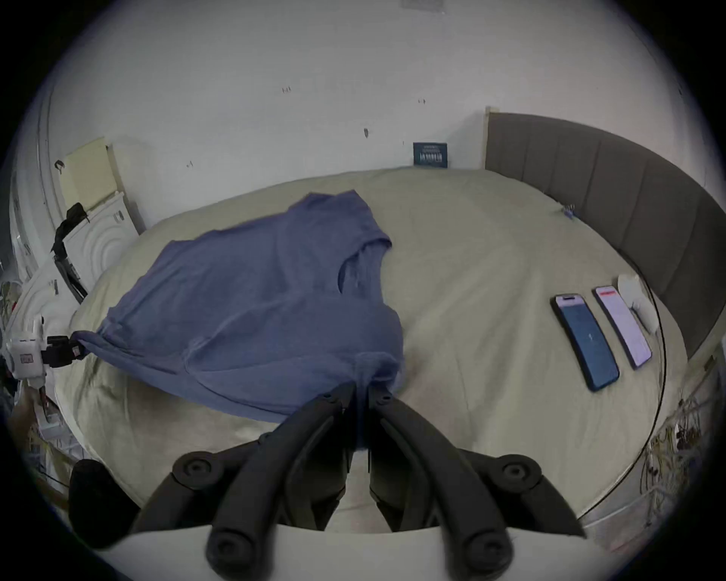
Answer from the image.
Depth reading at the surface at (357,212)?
roughly 40.7 centimetres

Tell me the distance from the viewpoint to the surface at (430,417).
roughly 16.1 centimetres

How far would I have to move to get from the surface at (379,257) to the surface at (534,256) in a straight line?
roughly 27.3 centimetres

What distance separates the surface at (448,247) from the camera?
roughly 33.4 centimetres

